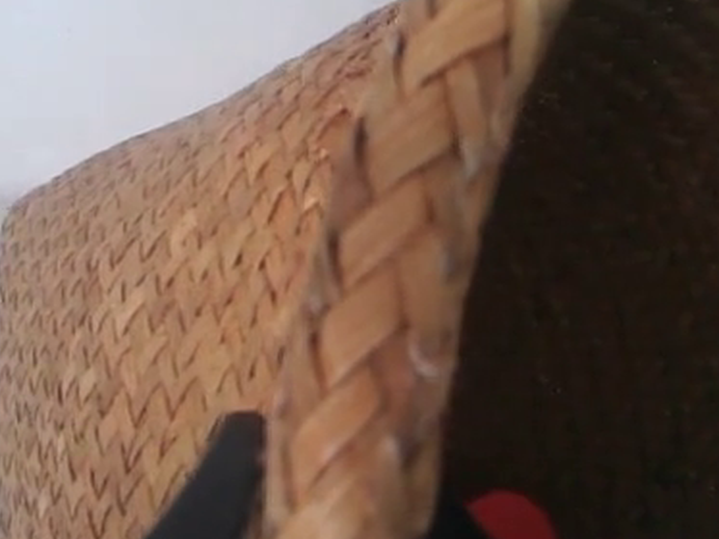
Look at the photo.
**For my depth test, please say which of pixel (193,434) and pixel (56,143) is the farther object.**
Pixel (56,143) is the farther one.

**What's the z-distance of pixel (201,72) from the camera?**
Depth: 50 centimeters.

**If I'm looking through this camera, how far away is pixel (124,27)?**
Pixel (124,27) sits about 49 centimeters away.

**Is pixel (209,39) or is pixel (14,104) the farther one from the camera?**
Pixel (209,39) is more distant.

